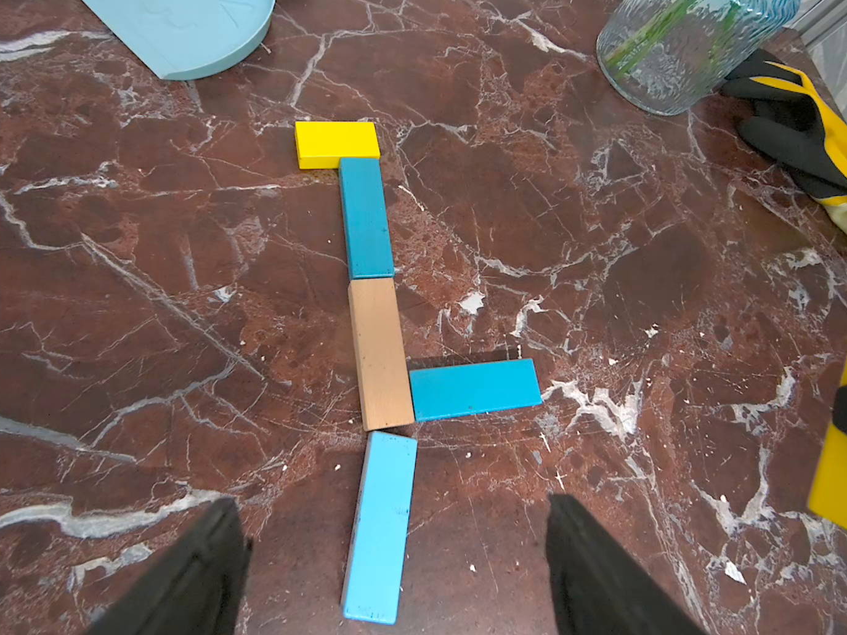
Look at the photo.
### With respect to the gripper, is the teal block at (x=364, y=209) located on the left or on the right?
Left

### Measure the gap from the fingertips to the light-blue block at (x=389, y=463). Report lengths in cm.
15.6 cm

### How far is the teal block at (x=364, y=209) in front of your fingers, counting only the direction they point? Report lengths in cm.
22.4 cm

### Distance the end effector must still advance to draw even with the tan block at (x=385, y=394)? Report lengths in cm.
13.7 cm

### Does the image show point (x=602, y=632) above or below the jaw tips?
Below

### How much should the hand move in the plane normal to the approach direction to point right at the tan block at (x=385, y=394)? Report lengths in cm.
0.4 cm to the left and 8.5 cm down

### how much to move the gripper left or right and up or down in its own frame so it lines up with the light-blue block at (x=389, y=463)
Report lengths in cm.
0.2 cm to the left and 11.0 cm down

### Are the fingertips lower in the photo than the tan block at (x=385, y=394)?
Yes

